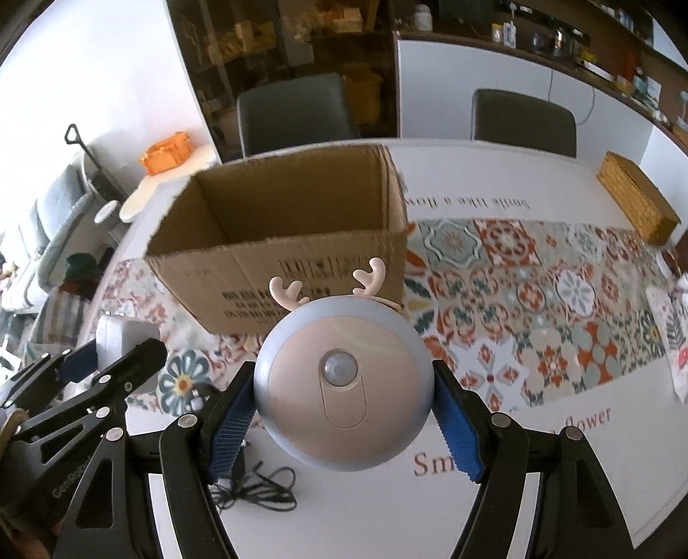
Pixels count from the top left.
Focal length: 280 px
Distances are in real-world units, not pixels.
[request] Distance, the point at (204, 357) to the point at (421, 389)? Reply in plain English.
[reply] Straight-line distance, the point at (204, 357) to the point at (421, 389): 306 mm.
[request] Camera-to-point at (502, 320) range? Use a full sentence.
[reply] The depth of the point at (502, 320) is 295 mm.
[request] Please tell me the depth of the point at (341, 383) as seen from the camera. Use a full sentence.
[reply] The camera is separated from the point at (341, 383) by 89 mm.
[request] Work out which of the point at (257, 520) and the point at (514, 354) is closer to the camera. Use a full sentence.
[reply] For the point at (257, 520) versus the point at (514, 354), closer to the camera is the point at (257, 520).
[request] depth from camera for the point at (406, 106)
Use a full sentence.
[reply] Relative to the camera, the point at (406, 106) sits at a depth of 885 mm.
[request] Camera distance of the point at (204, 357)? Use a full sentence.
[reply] The depth of the point at (204, 357) is 309 mm.
